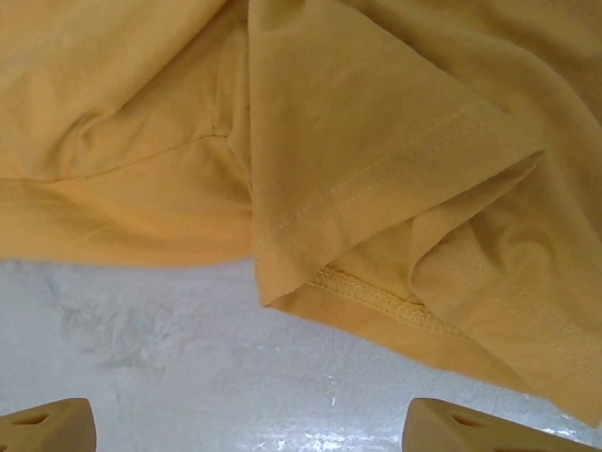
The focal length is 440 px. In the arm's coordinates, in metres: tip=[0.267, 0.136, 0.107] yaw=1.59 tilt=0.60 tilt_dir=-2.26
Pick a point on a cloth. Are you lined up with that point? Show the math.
Cloth: at (397, 151)
Spot straight below the gripper: (355, 328)
Gap right in the picture ≈ 0.017 m
Gap up in the picture ≈ 0.065 m
Picture right, in the arm's axes = (cos(yaw), sin(yaw)) = (cos(1.59), sin(1.59)) = (-0.019, 1.000)
Picture up, in the arm's axes = (-sin(yaw), cos(yaw)) = (-1.000, -0.019)
Move = gap right × picture right + gap up × picture up = 0.017 × (-0.019, 1.000) + 0.065 × (-1.000, -0.019) = (-0.065, 0.016) m
New position = tip + move = (0.267, 0.136) + (-0.065, 0.016) = (0.202, 0.152) m
Distance to move = √((-0.065)² + 0.016²) = 0.067 m
Lined up (within 0.02 m)? 0.067 ≥ 0.02, so no
